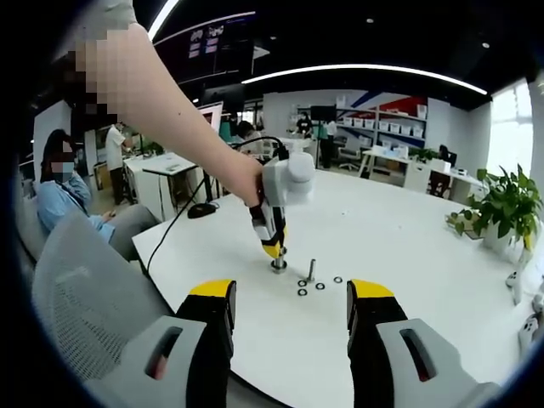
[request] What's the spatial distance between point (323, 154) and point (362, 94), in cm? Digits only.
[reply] 255.8
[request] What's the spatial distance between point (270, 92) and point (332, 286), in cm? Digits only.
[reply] 685.9
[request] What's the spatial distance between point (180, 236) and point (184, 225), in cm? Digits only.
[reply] 6.7
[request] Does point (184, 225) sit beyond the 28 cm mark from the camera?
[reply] yes
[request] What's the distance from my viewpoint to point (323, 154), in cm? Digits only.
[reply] 437.9
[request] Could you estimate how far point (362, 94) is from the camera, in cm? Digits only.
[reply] 449.0
